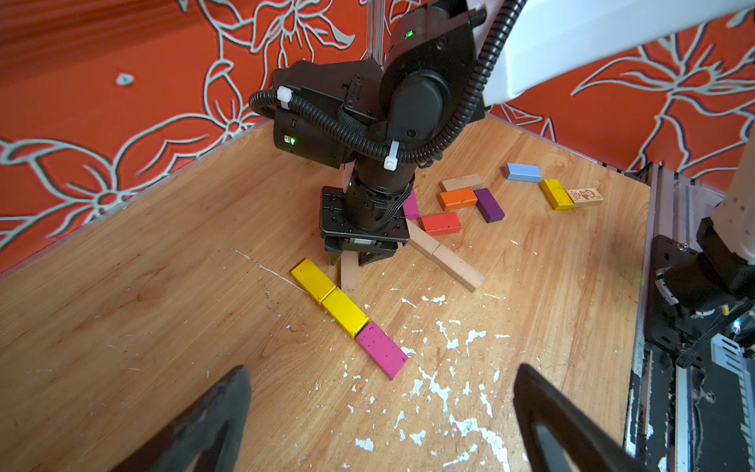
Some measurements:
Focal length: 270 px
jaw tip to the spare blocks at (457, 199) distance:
39.4 centimetres
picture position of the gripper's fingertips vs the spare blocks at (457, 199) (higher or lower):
lower
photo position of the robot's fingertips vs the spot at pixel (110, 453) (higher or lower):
higher
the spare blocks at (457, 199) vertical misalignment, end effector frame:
down: 7.6 centimetres
